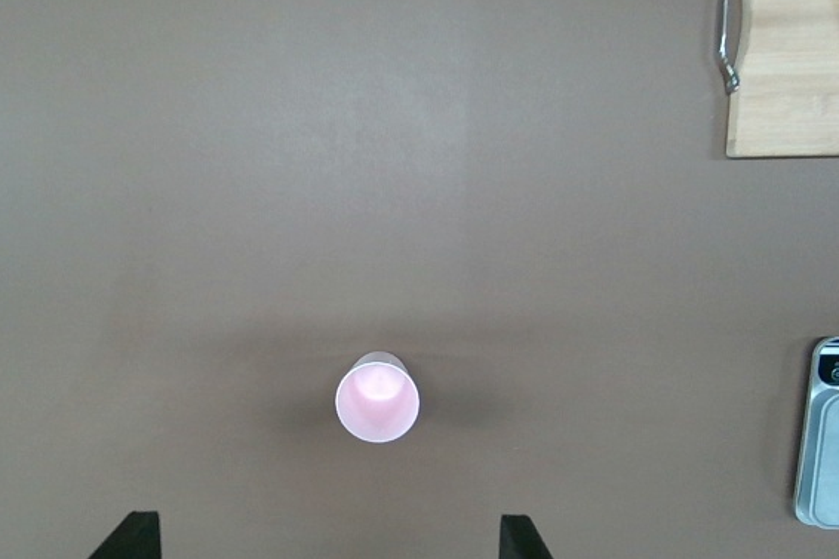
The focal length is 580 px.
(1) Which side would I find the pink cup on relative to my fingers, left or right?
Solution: From what I can see, right.
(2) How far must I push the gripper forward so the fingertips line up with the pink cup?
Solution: The pink cup: 16.7 inches.
